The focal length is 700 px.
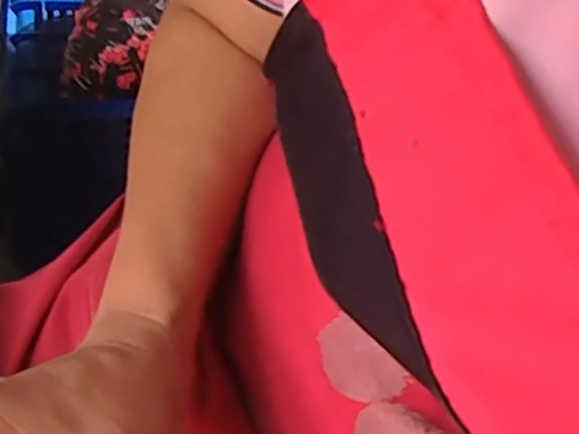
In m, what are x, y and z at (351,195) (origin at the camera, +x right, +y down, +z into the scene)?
(0.018, -0.006, 0.214)

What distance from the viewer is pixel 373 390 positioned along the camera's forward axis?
238mm

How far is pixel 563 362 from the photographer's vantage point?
17.5 cm

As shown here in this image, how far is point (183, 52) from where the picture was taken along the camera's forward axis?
363 mm

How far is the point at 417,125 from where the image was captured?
19.9 cm

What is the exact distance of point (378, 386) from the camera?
0.783ft

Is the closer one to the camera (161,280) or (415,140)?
(415,140)

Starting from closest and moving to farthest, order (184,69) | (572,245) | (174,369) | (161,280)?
1. (572,245)
2. (174,369)
3. (161,280)
4. (184,69)

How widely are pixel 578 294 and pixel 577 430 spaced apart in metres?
0.031

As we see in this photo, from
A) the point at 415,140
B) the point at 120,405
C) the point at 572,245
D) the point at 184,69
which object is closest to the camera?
the point at 572,245

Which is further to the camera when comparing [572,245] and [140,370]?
[140,370]

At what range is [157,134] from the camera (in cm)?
33.2

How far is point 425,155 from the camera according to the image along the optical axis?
19.6cm

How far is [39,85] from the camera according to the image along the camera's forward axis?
0.813 meters

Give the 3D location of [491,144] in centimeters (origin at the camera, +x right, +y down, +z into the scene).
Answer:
(4.9, -1.8, 18.7)

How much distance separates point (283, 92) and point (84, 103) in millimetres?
609

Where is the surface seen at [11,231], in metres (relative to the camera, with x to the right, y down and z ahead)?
(-0.358, 0.019, 0.855)

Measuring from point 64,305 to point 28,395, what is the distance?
22.7cm

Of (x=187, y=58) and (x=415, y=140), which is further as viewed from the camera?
(x=187, y=58)

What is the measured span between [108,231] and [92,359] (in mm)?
238

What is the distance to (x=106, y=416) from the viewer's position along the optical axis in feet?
0.713

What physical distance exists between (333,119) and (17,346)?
29.8 cm

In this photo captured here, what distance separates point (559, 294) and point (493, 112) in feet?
0.155
